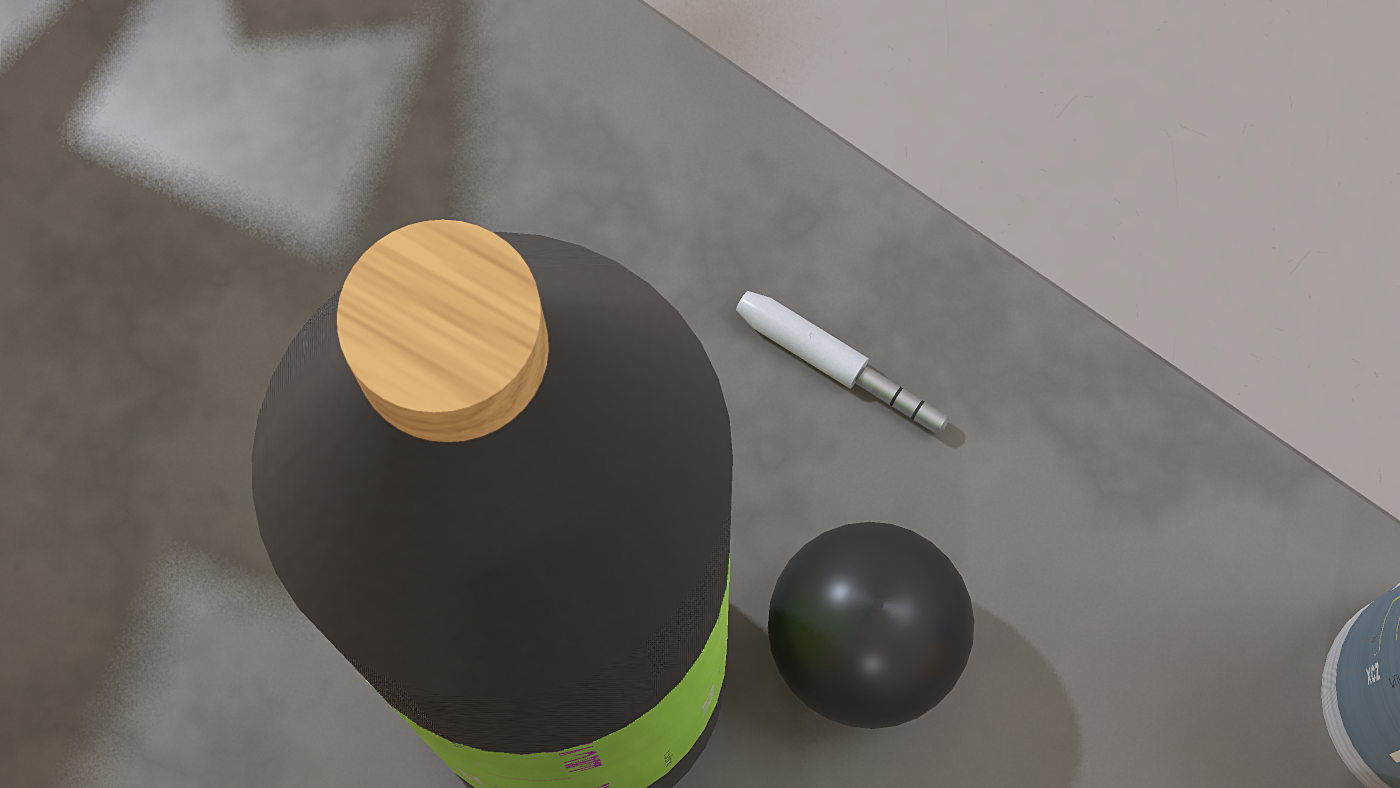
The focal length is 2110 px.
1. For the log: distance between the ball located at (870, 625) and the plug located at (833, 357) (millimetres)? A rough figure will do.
100 millimeters
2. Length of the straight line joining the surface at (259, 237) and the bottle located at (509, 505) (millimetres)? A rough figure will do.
333 millimeters
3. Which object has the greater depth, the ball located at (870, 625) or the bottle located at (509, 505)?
the ball
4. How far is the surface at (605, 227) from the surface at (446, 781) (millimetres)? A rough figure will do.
174 millimeters
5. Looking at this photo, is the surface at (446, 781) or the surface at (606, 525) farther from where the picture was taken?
the surface at (446, 781)
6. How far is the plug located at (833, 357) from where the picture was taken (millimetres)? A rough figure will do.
624 millimeters
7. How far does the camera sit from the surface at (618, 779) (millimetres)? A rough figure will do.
518 millimeters
